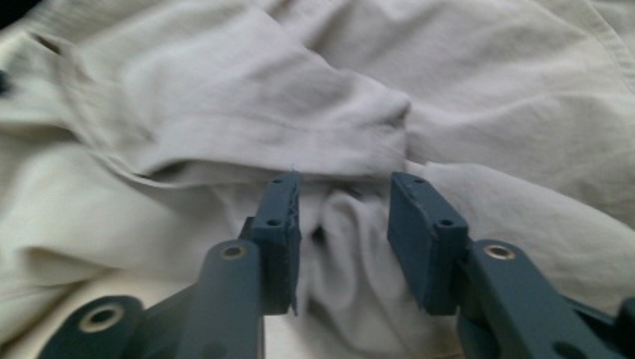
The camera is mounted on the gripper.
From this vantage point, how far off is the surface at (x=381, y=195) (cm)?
Along the camera's viewing axis, the surface at (x=381, y=195) is 13 centimeters out.

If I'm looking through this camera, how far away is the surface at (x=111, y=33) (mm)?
The surface at (x=111, y=33) sits 254 millimeters from the camera.

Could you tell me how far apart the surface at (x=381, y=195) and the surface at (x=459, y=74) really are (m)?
The surface at (x=381, y=195) and the surface at (x=459, y=74) sit about 0.08 meters from each other.

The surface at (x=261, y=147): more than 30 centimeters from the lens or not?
no

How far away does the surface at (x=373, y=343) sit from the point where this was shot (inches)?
Measured from the camera, the surface at (x=373, y=343) is 4 inches away.

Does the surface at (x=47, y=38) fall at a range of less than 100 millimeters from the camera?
no

